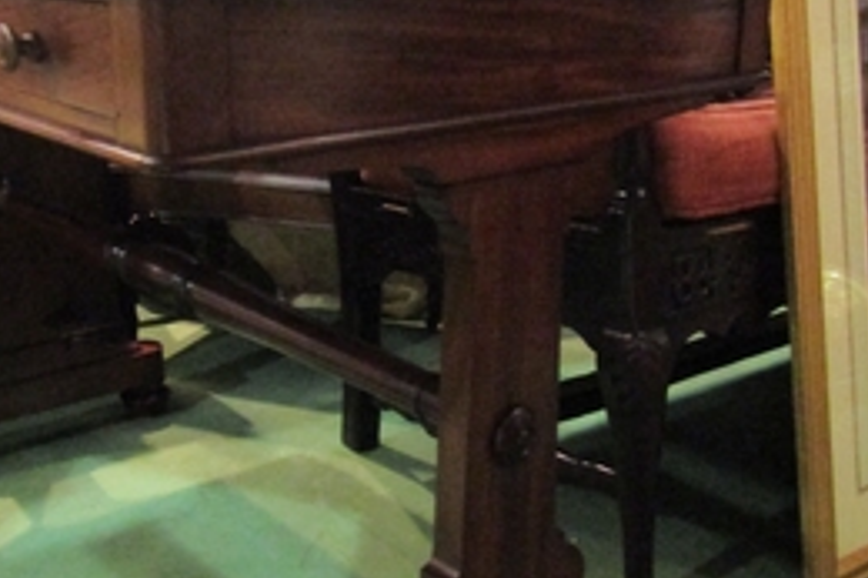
### What distance is the red seat cushion from the camera at? Give it in m. No need to be exact. Format: JSON
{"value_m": 1.9}

